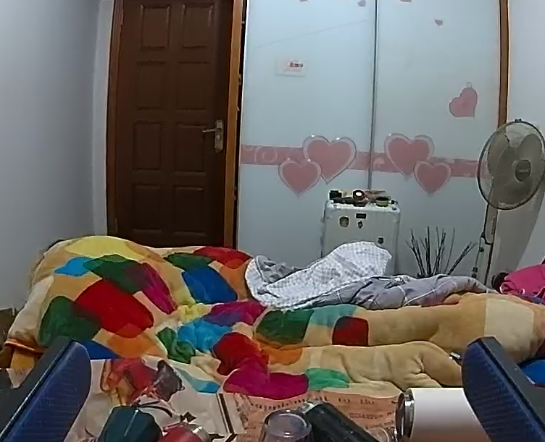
the dark green cup located at (124,433) to the white tumbler located at (439,419) dist (feet) = 1.2
pixel (150,126) distance from lens (feet) = 9.6
line length the colourful quilt located at (276,321) to pixel (437,79) (feet) = 6.0
the colourful quilt located at (276,321) z distance from camera (feet) = 3.4
distance camera to the dark green cup located at (124,433) (feet) = 1.5
